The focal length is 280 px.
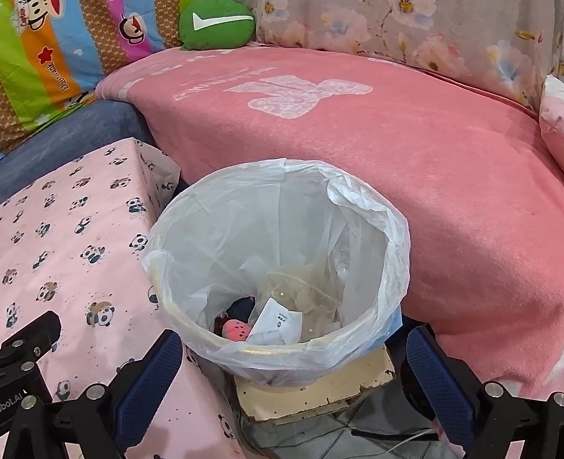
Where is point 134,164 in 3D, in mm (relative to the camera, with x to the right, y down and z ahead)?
(-252, -115, 422)

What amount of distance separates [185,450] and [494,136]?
0.621 meters

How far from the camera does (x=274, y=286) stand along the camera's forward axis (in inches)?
17.09

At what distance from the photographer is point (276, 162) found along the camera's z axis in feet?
1.131

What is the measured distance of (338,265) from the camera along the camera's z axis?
373 millimetres

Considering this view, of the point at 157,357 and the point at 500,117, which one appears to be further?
the point at 500,117

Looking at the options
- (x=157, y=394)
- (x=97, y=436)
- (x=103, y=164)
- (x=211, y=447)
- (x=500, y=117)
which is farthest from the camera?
(x=500, y=117)

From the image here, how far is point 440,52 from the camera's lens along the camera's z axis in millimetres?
636

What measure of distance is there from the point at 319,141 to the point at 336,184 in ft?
0.241

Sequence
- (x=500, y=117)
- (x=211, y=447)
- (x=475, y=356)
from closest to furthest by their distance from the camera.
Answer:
(x=211, y=447) < (x=475, y=356) < (x=500, y=117)

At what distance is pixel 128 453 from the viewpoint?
13.1cm

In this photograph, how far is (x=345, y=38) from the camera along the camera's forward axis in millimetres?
835

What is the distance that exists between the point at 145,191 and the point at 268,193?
19.0 cm

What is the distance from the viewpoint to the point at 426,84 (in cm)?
58.4

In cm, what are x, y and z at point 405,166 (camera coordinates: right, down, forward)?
(15.1, -8.1, 31.5)

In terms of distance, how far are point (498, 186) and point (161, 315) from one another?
424mm

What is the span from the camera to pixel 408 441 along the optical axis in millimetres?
640

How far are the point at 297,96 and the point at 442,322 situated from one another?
45.0 centimetres

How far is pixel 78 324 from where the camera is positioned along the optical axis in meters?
0.207

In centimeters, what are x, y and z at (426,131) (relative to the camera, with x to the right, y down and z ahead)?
(22.7, -16.3, 38.7)

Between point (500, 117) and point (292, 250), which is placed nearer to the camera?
point (292, 250)

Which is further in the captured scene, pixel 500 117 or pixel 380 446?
pixel 380 446

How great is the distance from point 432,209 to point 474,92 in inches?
25.33
